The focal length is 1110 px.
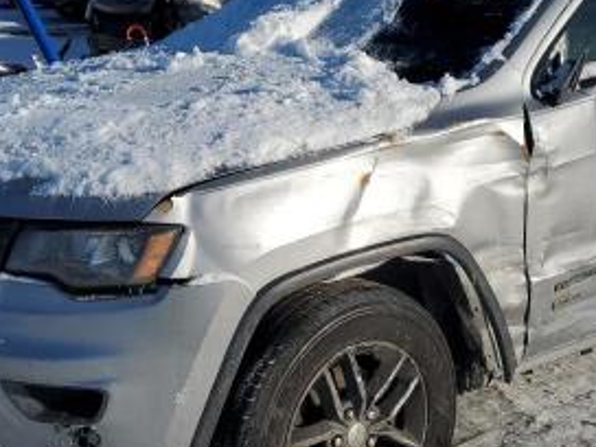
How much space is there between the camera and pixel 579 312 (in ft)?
11.1

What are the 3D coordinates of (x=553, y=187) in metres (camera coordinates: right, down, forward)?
(0.75, -0.11, 3.19)

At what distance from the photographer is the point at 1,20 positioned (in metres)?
19.3

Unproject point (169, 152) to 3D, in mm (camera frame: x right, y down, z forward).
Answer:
(-312, -174, 2745)

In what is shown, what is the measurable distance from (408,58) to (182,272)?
1242 mm

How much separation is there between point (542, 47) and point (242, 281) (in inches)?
48.1

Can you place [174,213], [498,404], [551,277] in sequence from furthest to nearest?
[498,404]
[551,277]
[174,213]

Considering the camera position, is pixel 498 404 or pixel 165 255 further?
pixel 498 404

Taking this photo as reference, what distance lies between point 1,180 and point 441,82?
4.03 feet

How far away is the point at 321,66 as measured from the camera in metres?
3.44

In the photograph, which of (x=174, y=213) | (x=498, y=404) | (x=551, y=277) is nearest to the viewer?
(x=174, y=213)

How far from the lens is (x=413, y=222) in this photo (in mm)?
2902

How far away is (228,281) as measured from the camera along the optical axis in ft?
8.61

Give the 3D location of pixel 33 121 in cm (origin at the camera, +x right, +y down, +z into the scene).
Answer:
(-72, -28, 311)

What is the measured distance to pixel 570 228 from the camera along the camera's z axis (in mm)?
3252

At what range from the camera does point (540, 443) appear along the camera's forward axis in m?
3.63

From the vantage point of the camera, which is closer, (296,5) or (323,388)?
(323,388)

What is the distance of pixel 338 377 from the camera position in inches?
113

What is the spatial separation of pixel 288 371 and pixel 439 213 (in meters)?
0.61

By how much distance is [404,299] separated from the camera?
293 centimetres

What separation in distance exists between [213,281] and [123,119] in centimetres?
64

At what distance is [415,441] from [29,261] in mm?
1135
